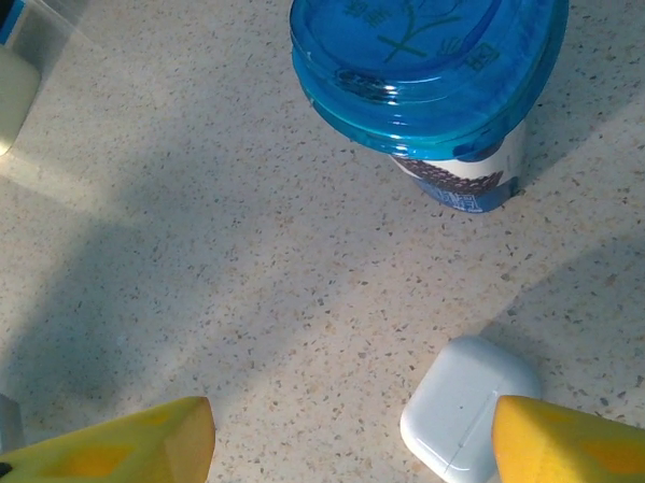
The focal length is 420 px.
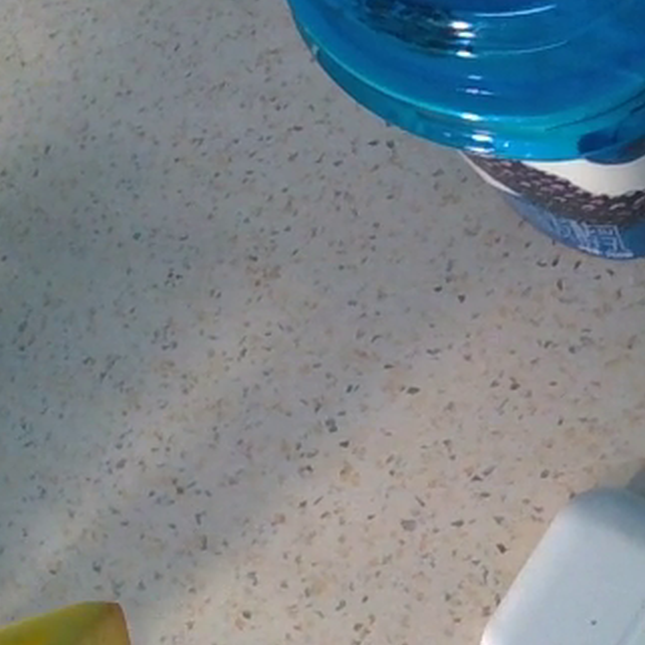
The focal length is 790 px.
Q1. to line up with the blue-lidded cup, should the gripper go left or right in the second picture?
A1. Right.

